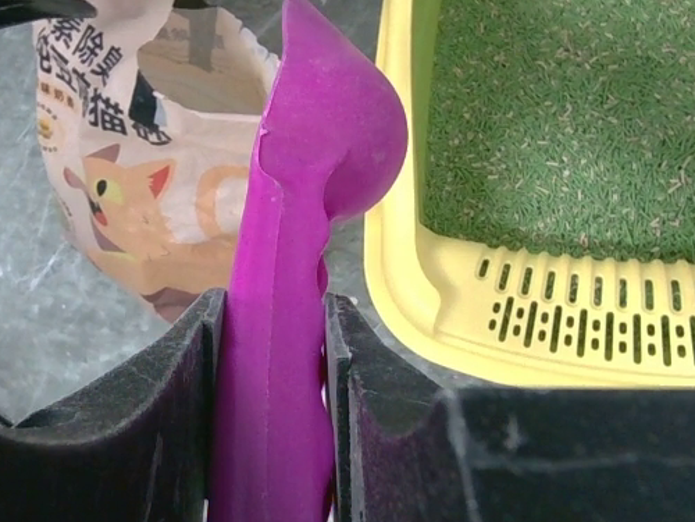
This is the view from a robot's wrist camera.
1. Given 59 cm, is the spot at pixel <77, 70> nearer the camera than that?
Yes.
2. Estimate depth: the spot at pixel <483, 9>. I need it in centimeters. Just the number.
44.2
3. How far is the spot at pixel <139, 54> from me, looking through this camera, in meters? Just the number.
0.334
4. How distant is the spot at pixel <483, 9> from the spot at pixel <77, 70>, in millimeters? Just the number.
289
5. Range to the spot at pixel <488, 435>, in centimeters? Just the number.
3.4
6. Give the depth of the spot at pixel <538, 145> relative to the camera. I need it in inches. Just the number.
16.2
